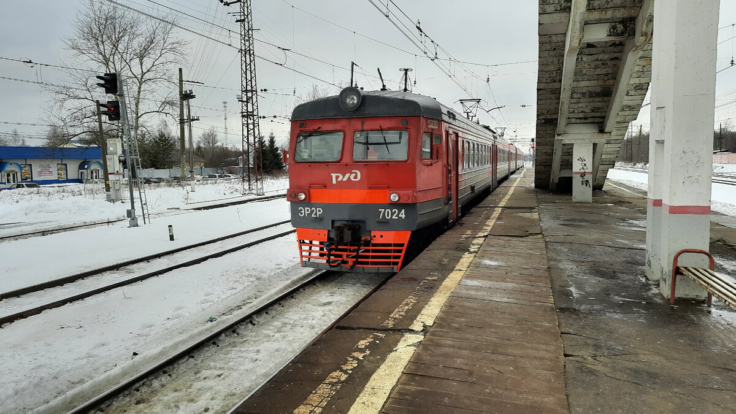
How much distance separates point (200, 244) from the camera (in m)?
11.2

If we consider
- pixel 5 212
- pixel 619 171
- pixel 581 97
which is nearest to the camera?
pixel 581 97

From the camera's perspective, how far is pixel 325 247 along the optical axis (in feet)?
22.7

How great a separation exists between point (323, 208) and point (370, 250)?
101cm

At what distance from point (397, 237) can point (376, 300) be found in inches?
73.9

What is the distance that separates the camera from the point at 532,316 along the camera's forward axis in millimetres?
4230

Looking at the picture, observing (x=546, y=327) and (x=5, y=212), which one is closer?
(x=546, y=327)

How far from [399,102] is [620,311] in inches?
167

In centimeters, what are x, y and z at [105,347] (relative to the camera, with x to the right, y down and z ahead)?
(-304, 162, 510)

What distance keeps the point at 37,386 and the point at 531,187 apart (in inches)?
853

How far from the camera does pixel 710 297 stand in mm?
4441

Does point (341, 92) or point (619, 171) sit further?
point (619, 171)

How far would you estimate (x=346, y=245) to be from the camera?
22.8ft

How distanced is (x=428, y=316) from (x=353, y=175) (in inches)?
125

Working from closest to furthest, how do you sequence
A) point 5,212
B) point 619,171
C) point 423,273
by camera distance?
point 423,273, point 5,212, point 619,171

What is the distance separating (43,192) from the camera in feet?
93.0

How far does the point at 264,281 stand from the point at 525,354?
17.7 feet

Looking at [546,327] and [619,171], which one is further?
[619,171]

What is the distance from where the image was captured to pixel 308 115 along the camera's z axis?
745 cm

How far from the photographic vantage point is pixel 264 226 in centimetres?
1420

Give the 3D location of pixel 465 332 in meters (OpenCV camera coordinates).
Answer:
(0.86, 1.10, 3.88)

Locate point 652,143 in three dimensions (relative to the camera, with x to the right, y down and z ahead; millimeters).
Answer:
(3453, -767, 5359)

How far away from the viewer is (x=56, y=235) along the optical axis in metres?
12.9
